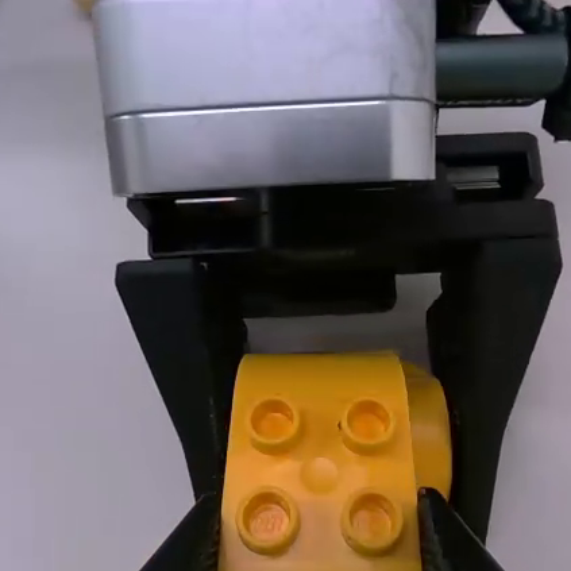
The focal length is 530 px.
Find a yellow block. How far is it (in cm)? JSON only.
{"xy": [327, 466], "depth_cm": 8.8}
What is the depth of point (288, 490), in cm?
8.6
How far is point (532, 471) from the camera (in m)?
0.155
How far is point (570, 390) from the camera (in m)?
0.170
